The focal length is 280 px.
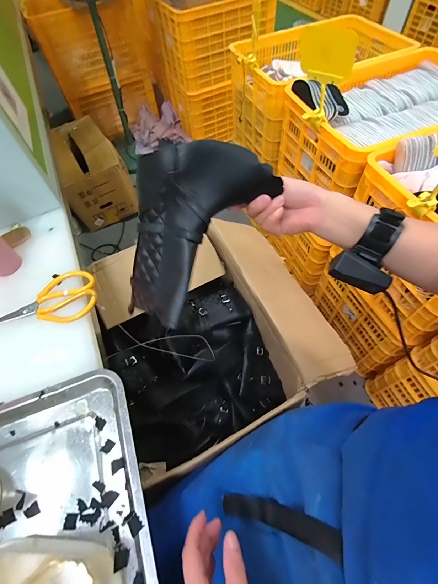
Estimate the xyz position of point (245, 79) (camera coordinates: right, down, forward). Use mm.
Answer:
(102, -806, 1071)

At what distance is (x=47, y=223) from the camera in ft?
2.001

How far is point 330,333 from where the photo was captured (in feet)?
2.026

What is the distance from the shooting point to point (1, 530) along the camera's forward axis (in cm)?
33.3

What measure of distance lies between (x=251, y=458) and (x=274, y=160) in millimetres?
1106

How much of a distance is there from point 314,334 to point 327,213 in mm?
312

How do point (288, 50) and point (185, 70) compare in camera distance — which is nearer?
point (288, 50)

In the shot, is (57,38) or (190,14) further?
(57,38)

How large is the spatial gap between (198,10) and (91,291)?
1.716 meters

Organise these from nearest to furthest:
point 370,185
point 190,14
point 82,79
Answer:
point 370,185 < point 190,14 < point 82,79

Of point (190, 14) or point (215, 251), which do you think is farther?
point (190, 14)

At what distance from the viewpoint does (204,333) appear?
67.5 centimetres

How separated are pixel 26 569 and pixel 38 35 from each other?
2.330 meters

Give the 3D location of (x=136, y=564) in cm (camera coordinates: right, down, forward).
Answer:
(-9.1, 30.2, 31.3)

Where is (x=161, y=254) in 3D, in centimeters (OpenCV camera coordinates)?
(-7.4, -4.9, 36.2)

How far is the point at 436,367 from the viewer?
73.6 cm

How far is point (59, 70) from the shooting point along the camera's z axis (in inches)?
68.23

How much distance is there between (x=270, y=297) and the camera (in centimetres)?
61.2

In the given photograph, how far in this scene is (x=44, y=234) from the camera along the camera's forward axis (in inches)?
23.53

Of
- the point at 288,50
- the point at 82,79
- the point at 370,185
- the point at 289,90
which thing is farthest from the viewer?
the point at 82,79

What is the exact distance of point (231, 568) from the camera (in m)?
0.255

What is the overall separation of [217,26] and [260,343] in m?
1.734

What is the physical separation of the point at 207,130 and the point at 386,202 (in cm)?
155.3
